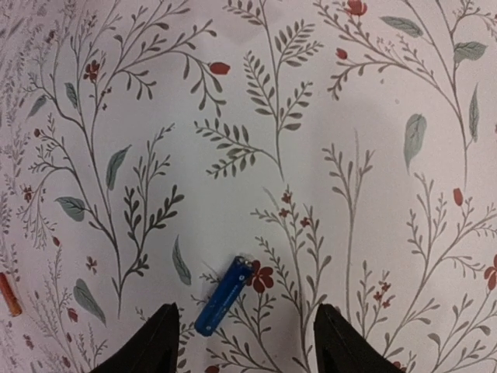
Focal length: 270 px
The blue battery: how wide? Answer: Close to 10 millimeters.
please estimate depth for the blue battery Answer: Roughly 112 millimeters.
